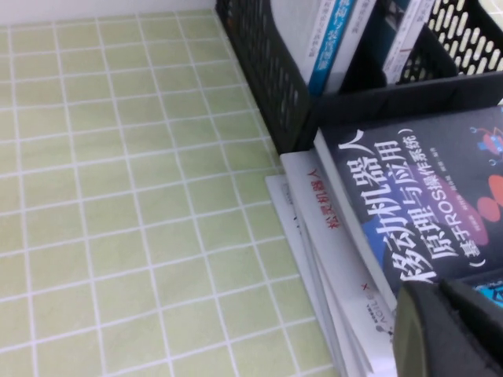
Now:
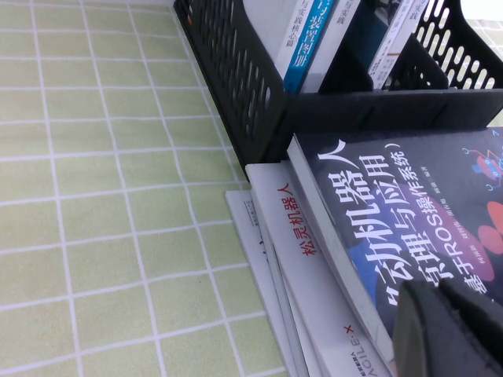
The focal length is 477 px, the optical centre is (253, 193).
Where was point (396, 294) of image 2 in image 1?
[400, 259]
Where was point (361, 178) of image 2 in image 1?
[376, 163]
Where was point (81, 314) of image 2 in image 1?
[159, 280]
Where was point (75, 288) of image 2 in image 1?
[153, 261]
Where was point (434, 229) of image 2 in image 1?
[437, 203]
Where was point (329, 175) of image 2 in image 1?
[348, 162]
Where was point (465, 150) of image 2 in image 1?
[473, 129]
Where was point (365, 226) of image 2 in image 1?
[377, 204]
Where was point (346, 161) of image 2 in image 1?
[364, 148]
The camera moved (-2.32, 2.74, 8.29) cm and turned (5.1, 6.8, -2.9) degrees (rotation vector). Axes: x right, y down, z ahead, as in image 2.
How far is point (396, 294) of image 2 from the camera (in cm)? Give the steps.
In image 1: (400, 259)
Lens distortion: small
With the camera's turn undone = (400, 259) rotated by (-5.1, -6.8, 2.9) degrees = (337, 306)
Shift in x = 337 - 396 = -59 px
Pixels from centre = 337 - 253 = 84 px
Depth = (focal length * move right - pixels from centre * move ahead) / shift = (477 * (-2.32) - 84 * 8.29) / (-59) = (-1106.64 - 696.36) / (-59) = -1803 / (-59) = 30.6 cm
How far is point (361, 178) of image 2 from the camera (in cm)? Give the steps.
In image 1: (376, 163)
Lens distortion: small
With the camera's turn undone = (376, 163) rotated by (-5.1, -6.8, 2.9) degrees = (317, 210)
Shift in x = 317 - 361 = -44 px
Pixels from centre = 317 - 253 = 64 px
Depth = (focal length * move right - pixels from centre * move ahead) / shift = (477 * (-2.32) - 64 * 8.29) / (-44) = (-1106.64 - 530.56) / (-44) = -1637.2 / (-44) = 37.2 cm
